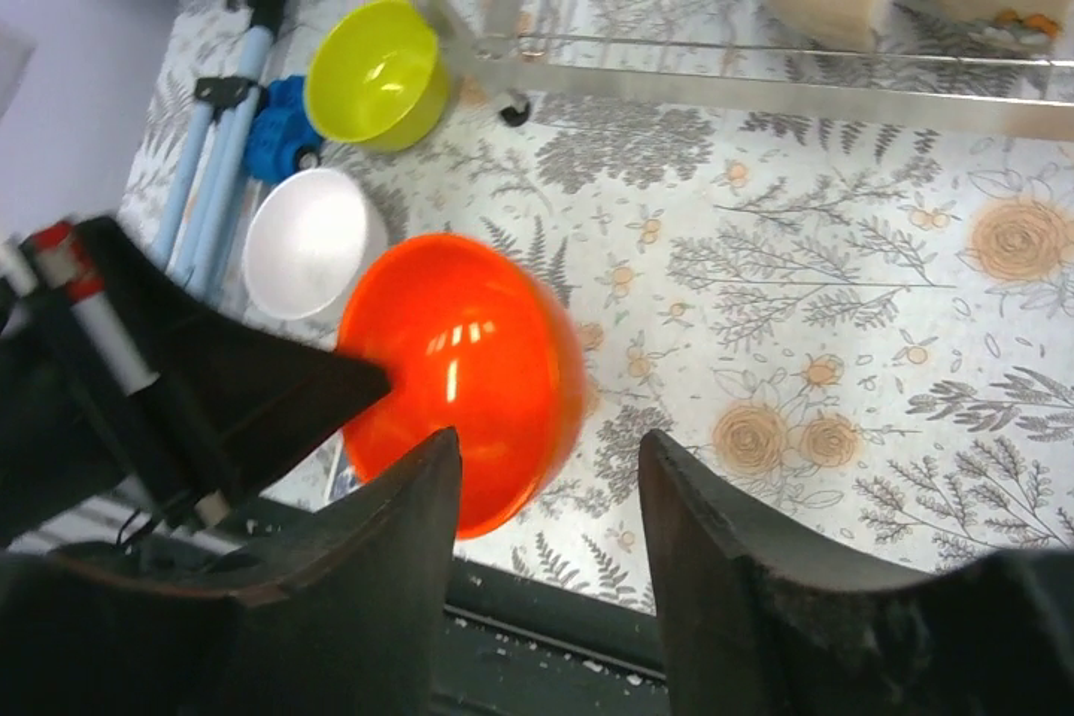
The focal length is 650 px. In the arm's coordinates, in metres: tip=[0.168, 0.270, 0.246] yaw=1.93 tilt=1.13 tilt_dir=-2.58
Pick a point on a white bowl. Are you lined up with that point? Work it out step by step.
White bowl: pixel (315, 242)
Where the gripper would land if it went straight down: (719, 481)
Gap right in the picture ≈ -0.289 m
Gap up in the picture ≈ 0.183 m
Picture right, in the arm's axes = (cos(yaw), sin(yaw)) = (cos(1.93), sin(1.93)) = (-0.352, 0.936)
Picture up, in the arm's axes = (-sin(yaw), cos(yaw)) = (-0.936, -0.352)
Move = gap right · picture right + gap up · picture up = -0.289 · (-0.352, 0.936) + 0.183 · (-0.936, -0.352) = (-0.070, -0.335) m
Goal = tip + move = (0.168, 0.270) + (-0.070, -0.335) = (0.098, -0.065) m
Distance to move = √((-0.070)² + (-0.335)²) = 0.342 m
Lined up (within 0.02 m)? 0.342 ≥ 0.02, so no
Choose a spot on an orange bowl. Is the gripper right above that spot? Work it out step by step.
Orange bowl: pixel (455, 319)
Where the gripper would land if it went straight down: (719, 481)
Gap right in the picture ≈ -0.078 m
Gap up in the picture ≈ 0.061 m
Picture right, in the arm's axes = (cos(yaw), sin(yaw)) = (cos(1.93), sin(1.93)) = (-0.352, 0.936)
Picture up, in the arm's axes = (-sin(yaw), cos(yaw)) = (-0.936, -0.352)
Move = gap right · picture right + gap up · picture up = -0.078 · (-0.352, 0.936) + 0.061 · (-0.936, -0.352) = (-0.030, -0.094) m
Goal = tip + move = (0.168, 0.270) + (-0.030, -0.094) = (0.138, 0.176) m
Distance to move = √((-0.030)² + (-0.094)²) = 0.099 m
Lined up (within 0.02 m)? 0.099 ≥ 0.02, so no
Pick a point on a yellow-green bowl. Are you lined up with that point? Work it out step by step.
Yellow-green bowl: pixel (376, 85)
Where the gripper would land if it went straight down: (719, 481)
Gap right in the picture ≈ -0.242 m
Gap up in the picture ≈ 0.308 m
Picture right, in the arm's axes = (cos(yaw), sin(yaw)) = (cos(1.93), sin(1.93)) = (-0.352, 0.936)
Picture up, in the arm's axes = (-sin(yaw), cos(yaw)) = (-0.936, -0.352)
Move = gap right · picture right + gap up · picture up = -0.242 · (-0.352, 0.936) + 0.308 · (-0.936, -0.352) = (-0.203, -0.335) m
Goal = tip + move = (0.168, 0.270) + (-0.203, -0.335) = (-0.035, -0.065) m
Distance to move = √((-0.203)² + (-0.335)²) = 0.392 m
Lined up (within 0.02 m)? 0.392 ≥ 0.02, so no
